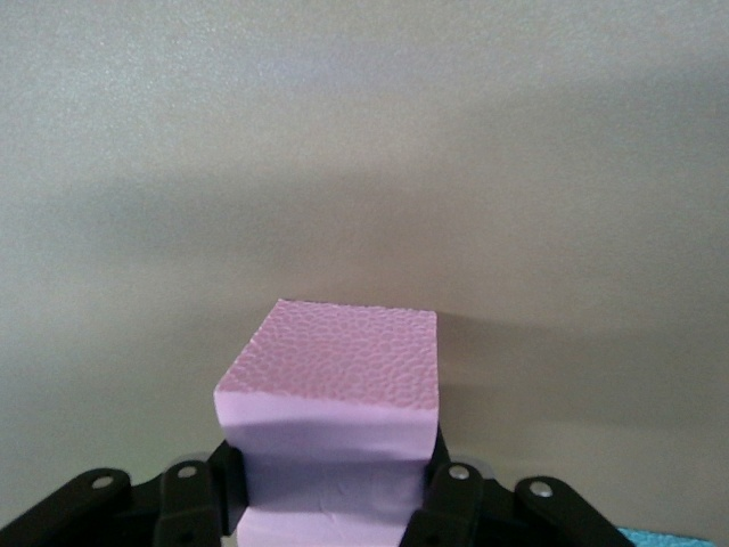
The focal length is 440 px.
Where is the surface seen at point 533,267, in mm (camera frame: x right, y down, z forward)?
(56, -4, 149)

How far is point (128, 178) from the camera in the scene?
15.8 centimetres

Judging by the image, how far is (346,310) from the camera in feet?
0.520

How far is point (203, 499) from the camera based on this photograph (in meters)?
0.097

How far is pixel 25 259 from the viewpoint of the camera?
17.9cm

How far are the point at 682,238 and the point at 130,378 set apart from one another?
8.69 inches

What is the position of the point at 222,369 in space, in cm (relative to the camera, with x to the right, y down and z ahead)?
(-6.1, 3.8, 18.5)

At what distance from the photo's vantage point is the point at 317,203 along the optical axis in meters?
0.151

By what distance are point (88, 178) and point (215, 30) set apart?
0.073 m

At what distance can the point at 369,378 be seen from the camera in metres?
0.120

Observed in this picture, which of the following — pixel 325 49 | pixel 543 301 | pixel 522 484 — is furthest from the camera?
pixel 543 301

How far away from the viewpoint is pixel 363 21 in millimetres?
128

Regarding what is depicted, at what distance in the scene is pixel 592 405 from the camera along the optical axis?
0.166 metres

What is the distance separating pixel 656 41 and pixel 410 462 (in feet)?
0.433

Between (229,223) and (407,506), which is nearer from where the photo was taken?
(407,506)

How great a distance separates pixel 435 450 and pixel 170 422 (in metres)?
0.134

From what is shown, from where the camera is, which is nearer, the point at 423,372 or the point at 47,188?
the point at 423,372

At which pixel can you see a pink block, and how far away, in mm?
(337, 423), 114 mm
